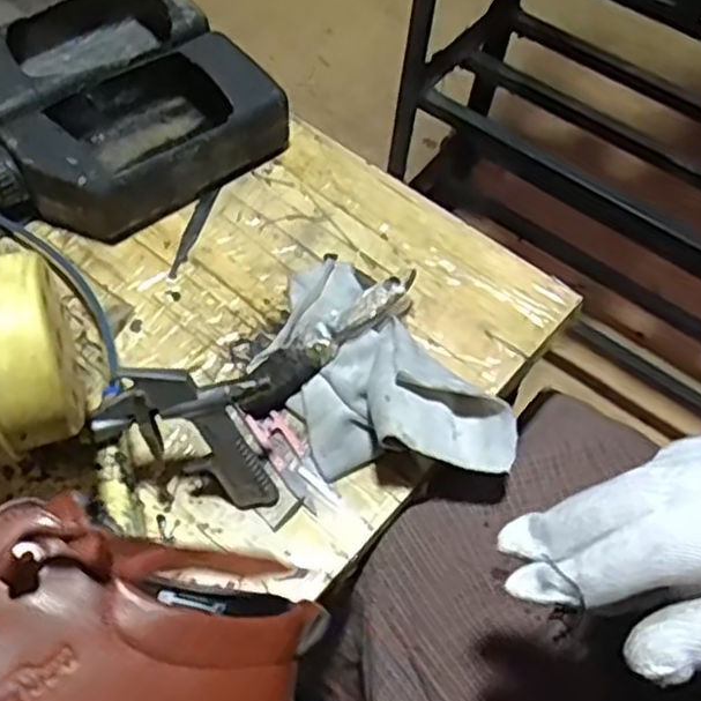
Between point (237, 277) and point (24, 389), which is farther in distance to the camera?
point (237, 277)

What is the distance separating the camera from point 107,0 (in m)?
0.70

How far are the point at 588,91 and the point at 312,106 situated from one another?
0.65m

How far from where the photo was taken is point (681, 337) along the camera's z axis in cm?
114.2

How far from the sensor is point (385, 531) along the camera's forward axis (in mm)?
500

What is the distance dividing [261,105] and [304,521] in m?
0.31

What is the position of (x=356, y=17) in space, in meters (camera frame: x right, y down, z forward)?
(0.011, -0.647, 1.508)

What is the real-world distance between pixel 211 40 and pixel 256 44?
3.622ft

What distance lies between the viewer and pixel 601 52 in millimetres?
1030

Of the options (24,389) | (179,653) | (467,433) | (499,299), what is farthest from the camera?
(499,299)

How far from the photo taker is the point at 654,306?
1.10m

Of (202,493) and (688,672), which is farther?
(202,493)

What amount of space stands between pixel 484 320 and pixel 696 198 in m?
0.50

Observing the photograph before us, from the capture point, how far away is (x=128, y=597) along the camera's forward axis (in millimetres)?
286

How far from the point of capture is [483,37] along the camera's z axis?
102.9 centimetres

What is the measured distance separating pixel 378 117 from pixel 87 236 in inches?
38.73

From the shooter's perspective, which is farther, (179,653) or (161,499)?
(161,499)

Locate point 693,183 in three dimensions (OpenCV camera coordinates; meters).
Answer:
(0.394, -0.193, 0.907)

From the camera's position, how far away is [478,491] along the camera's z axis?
0.52m

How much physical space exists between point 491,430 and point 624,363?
62.4cm

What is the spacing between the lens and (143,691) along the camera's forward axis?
277 mm

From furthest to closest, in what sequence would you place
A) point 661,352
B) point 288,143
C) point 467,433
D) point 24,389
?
point 661,352 → point 288,143 → point 467,433 → point 24,389

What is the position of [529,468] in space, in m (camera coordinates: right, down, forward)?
(0.119, 0.078, 0.534)
